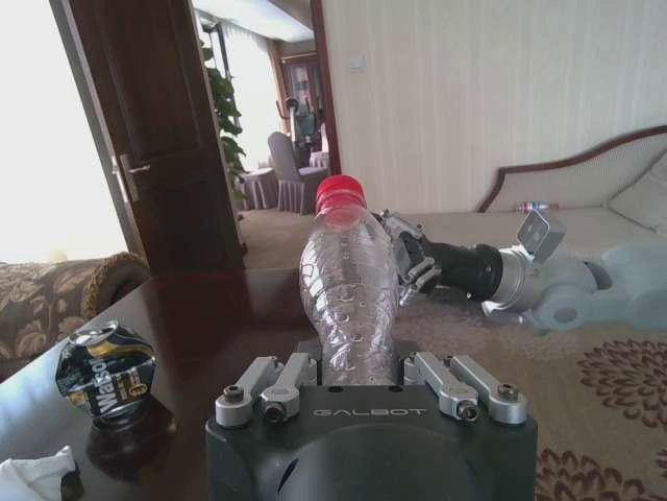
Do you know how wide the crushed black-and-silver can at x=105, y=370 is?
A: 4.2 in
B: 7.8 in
A
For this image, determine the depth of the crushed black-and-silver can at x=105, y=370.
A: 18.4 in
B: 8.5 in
A
